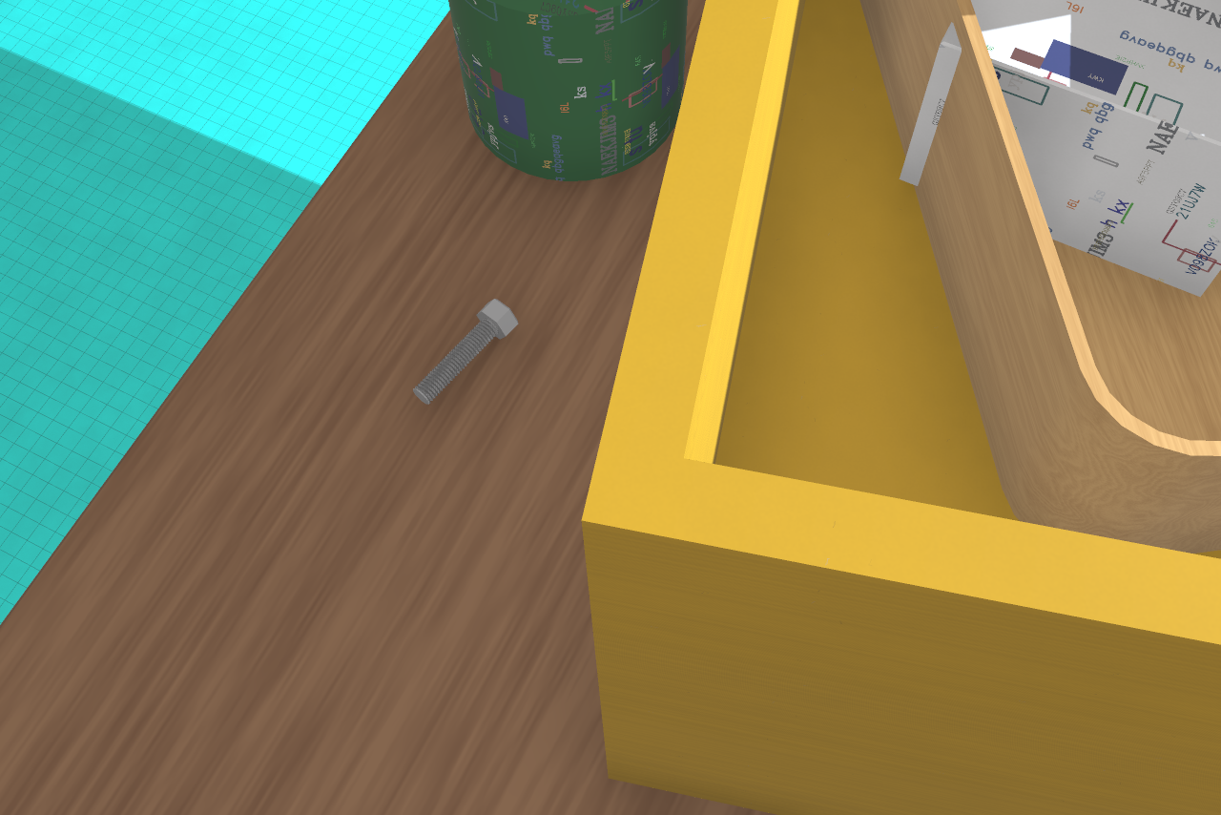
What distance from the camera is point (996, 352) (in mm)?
431

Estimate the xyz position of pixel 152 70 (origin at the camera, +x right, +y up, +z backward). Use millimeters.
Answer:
(-493, 363, -1399)

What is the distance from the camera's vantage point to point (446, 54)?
0.535 metres

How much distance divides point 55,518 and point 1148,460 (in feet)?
3.415

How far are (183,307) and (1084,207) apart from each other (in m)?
0.996

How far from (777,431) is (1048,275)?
0.368 ft

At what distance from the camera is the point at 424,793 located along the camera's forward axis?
1.325 feet

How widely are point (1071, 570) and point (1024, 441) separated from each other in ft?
0.725

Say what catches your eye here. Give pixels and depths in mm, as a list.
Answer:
- bolt (465, 350): 463 mm

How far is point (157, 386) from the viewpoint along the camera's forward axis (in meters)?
1.229

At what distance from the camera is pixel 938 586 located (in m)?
0.202

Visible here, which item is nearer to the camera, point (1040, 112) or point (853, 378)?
point (1040, 112)

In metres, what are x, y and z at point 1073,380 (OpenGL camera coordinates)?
(0.132, 0.008, -0.370)

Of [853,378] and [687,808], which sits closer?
[687,808]

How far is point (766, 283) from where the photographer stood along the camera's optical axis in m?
0.480

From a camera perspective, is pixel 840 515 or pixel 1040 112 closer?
pixel 840 515

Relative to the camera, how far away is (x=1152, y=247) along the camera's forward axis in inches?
18.12

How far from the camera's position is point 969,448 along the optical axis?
449 millimetres
